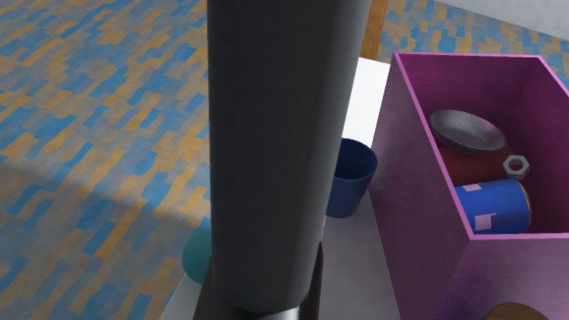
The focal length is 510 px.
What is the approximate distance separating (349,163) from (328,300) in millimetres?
204

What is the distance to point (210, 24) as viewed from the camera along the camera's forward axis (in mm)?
260

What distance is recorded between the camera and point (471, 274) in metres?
0.465

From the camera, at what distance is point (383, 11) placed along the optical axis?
6.976 ft

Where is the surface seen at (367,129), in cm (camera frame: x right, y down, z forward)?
(14.4, -5.3, 87.6)

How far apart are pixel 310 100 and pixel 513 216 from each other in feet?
1.374

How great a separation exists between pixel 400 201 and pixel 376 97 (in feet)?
1.221

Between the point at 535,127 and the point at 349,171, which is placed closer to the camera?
the point at 535,127

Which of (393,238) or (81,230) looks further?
(81,230)

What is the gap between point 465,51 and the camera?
106.76 inches

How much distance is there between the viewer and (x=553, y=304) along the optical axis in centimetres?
51.4

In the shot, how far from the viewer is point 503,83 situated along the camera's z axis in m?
0.683

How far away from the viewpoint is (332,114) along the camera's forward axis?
276mm

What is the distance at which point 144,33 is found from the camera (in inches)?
103.49

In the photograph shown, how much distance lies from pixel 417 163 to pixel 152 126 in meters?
1.697

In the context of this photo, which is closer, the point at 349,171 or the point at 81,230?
the point at 349,171

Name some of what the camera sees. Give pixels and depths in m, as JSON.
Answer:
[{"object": "nut", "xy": [514, 161], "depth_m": 0.610}, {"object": "bowl", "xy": [466, 131], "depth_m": 0.678}, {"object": "cup", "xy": [350, 168], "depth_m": 0.739}]

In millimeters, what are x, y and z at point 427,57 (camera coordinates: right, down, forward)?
(184, -132, 648)
